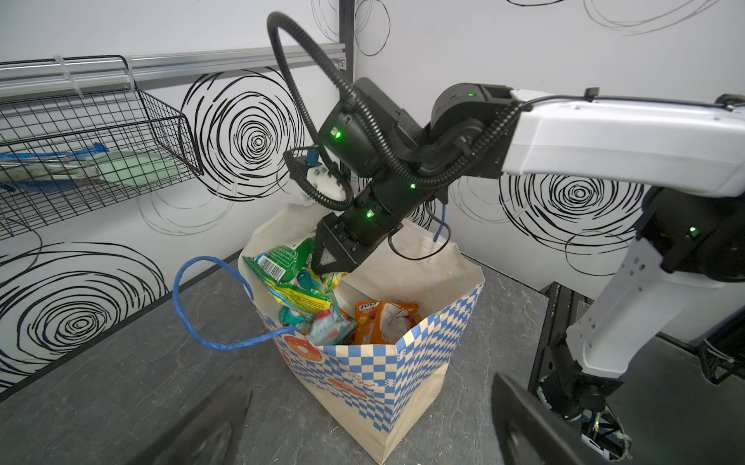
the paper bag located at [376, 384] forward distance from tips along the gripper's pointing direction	11.5 centimetres
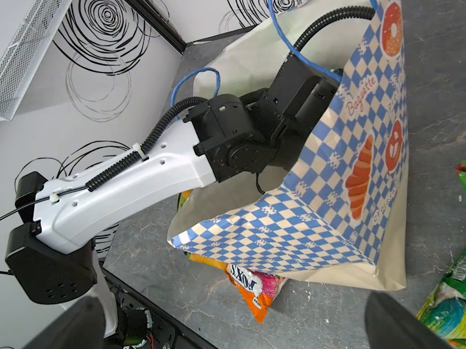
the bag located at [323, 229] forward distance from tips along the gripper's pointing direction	9.5 centimetres
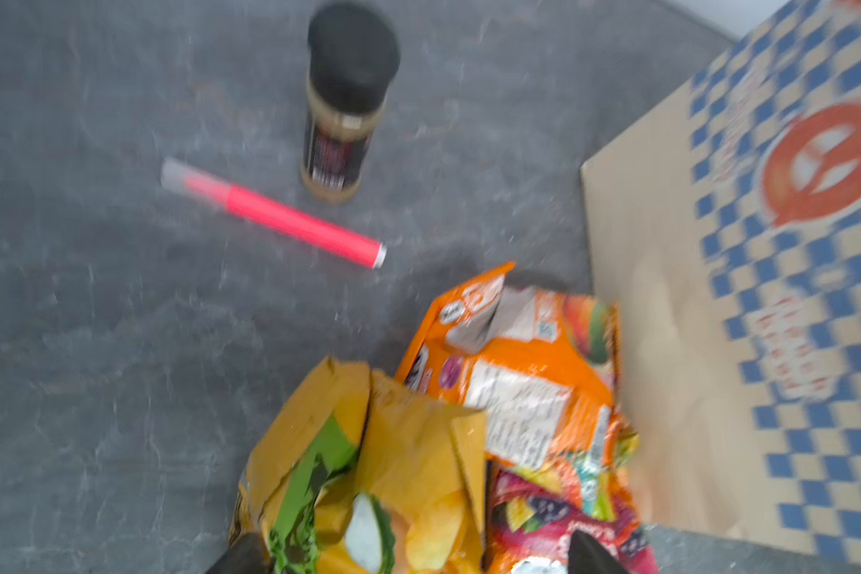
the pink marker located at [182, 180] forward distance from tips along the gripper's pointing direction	17.7 centimetres
